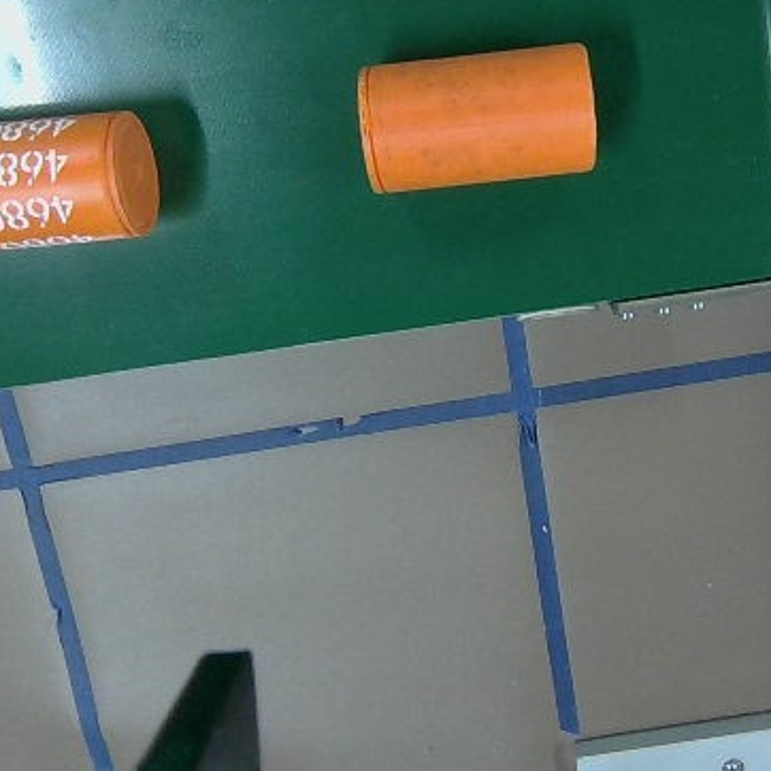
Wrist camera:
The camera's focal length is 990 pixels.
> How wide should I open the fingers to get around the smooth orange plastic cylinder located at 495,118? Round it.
about 4 centimetres
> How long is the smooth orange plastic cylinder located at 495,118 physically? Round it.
about 8 centimetres
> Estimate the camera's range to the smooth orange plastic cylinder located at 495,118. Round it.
about 35 centimetres
